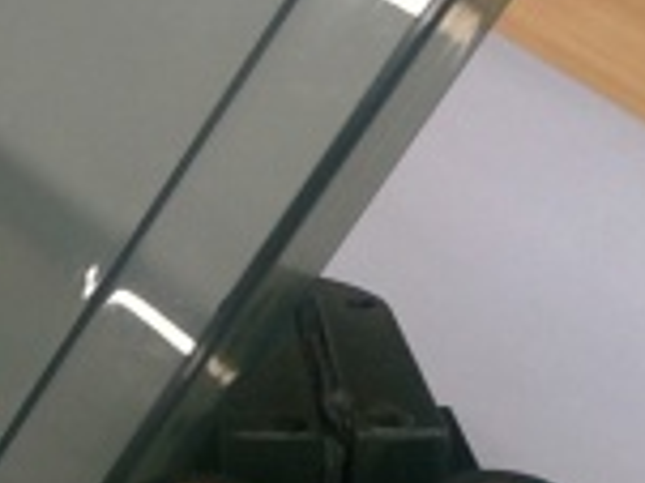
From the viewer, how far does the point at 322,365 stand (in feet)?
0.299

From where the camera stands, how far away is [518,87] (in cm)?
18.0

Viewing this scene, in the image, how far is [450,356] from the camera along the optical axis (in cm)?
14.3

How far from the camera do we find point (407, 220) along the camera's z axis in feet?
0.516

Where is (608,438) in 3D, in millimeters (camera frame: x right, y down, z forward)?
(41, 29, 139)

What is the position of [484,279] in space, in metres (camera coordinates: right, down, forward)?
(0.025, 0.006, 0.152)

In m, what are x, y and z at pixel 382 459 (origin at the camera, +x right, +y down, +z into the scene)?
(0.005, 0.018, 0.079)

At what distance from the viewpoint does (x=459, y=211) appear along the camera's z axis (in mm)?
160

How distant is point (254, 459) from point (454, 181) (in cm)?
9.4

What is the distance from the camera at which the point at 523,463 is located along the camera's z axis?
5.27 inches

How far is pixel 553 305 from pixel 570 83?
51 mm

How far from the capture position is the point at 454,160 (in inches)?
6.55

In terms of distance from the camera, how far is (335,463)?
0.079 metres

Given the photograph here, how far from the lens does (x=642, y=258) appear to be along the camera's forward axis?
160mm
